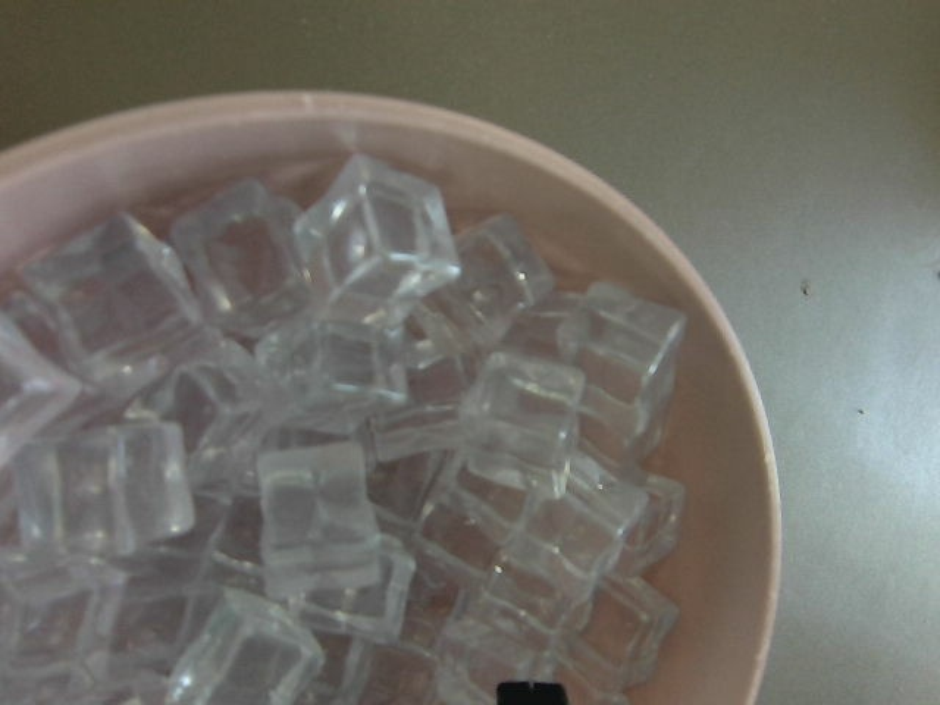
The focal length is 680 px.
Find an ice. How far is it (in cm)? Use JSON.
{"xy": [99, 491], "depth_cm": 12.4}
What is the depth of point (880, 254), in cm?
31.7
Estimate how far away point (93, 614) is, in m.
0.134
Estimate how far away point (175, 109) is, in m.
0.090
